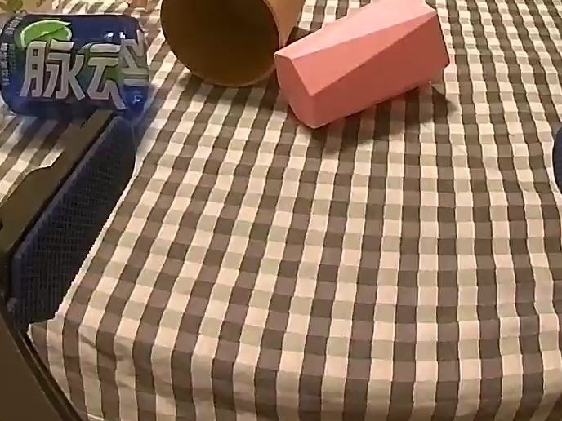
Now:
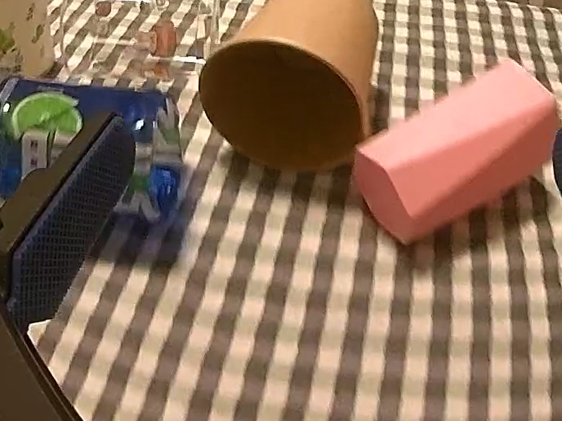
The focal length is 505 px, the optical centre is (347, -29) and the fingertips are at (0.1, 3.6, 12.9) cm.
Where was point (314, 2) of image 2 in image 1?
out of view
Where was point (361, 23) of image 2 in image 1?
out of view
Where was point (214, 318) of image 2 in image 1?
[162, 185]
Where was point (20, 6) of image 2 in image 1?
out of view
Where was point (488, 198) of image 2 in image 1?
[388, 97]
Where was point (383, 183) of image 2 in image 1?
[292, 75]
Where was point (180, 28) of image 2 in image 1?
out of view
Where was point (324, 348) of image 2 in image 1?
[245, 206]
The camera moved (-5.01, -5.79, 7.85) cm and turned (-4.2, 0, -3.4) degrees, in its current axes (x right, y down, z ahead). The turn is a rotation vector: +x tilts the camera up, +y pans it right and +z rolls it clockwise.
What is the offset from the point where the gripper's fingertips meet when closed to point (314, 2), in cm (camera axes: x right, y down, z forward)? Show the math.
Match in image 1: out of view, so can't triangulate
Depth by eye ≈ 26.5 cm
Right of the camera = (x − centre x) × depth / focal length = (314 − 347) × 26.5 / 505 = -1.7 cm
Down from the camera = (y − centre y) × depth / focal length = (2 − (-29)) × 26.5 / 505 = 1.6 cm
Offset = (right, down, depth) − fingertips = (-1.7, 1.6, 26.5) − (0.1, 3.6, 12.9) = (-1.8, -2.0, 13.6) cm
Would the fingertips close on that exact spot? no
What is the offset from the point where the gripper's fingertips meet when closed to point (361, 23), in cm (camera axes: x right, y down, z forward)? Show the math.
Match in image 1: out of view, so can't triangulate
Depth by eye ≈ 27.0 cm
Right of the camera = (x − centre x) × depth / focal length = (361 − 347) × 27.0 / 505 = 0.7 cm
Down from the camera = (y − centre y) × depth / focal length = (23 − (-29)) × 27.0 / 505 = 2.8 cm
Offset = (right, down, depth) − fingertips = (0.7, 2.8, 27.0) − (0.1, 3.6, 12.9) = (0.6, -0.8, 14.1) cm
Would the fingertips close on that exact spot? no
